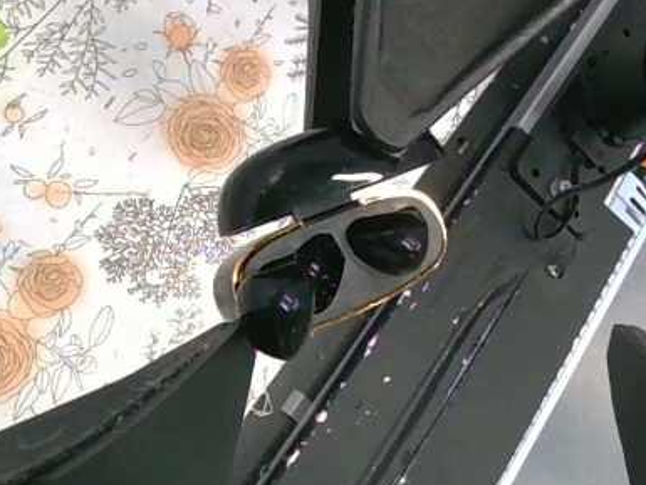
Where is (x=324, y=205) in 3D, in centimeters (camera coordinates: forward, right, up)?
(15.0, 0.1, 0.8)

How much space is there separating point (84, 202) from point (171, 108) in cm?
6.5

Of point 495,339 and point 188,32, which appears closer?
point 188,32

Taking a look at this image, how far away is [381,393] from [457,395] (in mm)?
48

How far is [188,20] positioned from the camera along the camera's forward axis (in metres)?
0.40

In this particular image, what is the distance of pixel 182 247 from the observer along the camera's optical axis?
0.38 meters

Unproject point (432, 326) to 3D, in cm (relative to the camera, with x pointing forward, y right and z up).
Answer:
(42.7, 6.6, -5.0)

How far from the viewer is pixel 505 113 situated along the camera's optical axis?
0.47 m

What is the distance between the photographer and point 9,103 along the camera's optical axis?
364mm

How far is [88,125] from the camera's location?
375 millimetres

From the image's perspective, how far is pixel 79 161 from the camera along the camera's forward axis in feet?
1.22

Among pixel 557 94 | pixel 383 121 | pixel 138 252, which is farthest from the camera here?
pixel 557 94

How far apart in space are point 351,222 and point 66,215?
249 millimetres

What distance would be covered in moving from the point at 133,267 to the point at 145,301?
1.8cm

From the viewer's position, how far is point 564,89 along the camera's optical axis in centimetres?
46.8

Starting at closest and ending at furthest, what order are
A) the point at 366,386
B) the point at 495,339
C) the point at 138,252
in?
1. the point at 138,252
2. the point at 366,386
3. the point at 495,339

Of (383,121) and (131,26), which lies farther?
(131,26)

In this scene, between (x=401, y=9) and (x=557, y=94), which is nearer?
(x=401, y=9)

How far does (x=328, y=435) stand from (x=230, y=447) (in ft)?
0.89

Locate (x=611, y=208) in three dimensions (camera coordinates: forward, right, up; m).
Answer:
(0.481, 0.202, 0.024)

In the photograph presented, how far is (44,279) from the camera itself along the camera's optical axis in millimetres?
361

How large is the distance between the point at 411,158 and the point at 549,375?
338mm

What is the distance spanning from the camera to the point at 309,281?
0.477ft
